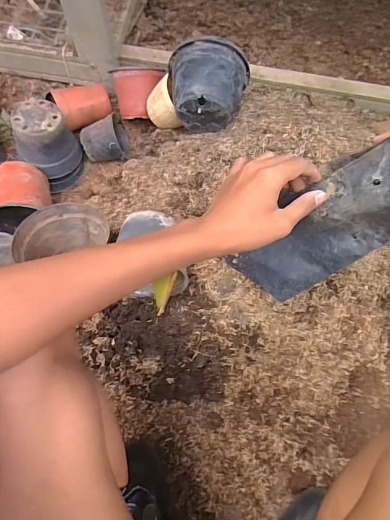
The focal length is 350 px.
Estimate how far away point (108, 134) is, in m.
0.682
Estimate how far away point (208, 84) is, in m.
0.555
